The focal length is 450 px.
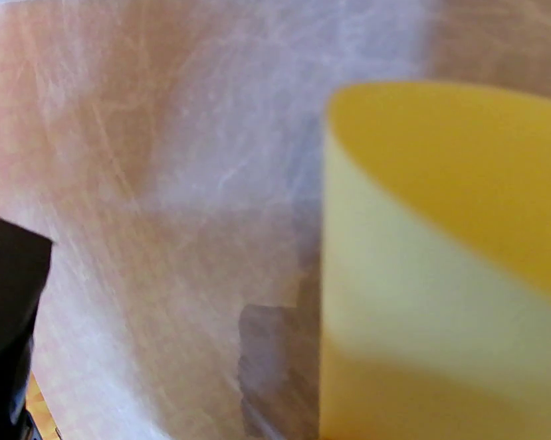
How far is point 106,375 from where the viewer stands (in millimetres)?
194

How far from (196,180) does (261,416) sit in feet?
0.186

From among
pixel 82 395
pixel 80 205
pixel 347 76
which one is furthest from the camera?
pixel 82 395

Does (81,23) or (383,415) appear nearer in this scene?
(383,415)

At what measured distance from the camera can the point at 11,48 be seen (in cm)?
21.4

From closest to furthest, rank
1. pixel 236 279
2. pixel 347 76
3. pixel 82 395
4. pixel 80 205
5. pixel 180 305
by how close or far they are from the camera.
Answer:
1. pixel 347 76
2. pixel 236 279
3. pixel 180 305
4. pixel 80 205
5. pixel 82 395

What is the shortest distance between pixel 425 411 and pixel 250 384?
47 mm

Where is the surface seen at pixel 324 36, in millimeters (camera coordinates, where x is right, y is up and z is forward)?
(7, 27, 61)

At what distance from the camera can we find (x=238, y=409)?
0.106 m

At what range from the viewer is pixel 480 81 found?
4.6cm

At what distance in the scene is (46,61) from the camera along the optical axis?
16.1cm

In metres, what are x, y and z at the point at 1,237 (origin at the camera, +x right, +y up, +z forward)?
(-0.050, -0.003, 0.070)

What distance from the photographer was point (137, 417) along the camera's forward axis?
176 millimetres

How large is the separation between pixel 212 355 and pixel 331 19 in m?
0.083

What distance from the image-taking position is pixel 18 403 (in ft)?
0.212

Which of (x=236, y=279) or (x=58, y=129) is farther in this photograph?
(x=58, y=129)

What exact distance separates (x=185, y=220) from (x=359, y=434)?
60 mm

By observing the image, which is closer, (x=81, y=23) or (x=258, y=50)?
(x=258, y=50)

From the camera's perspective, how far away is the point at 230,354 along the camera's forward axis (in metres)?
0.101

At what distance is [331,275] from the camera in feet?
0.233

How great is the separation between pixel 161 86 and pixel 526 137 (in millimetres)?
79

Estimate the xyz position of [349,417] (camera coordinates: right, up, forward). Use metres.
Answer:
(0.014, -0.037, 0.076)

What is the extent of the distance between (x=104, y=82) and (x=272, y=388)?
0.311 feet
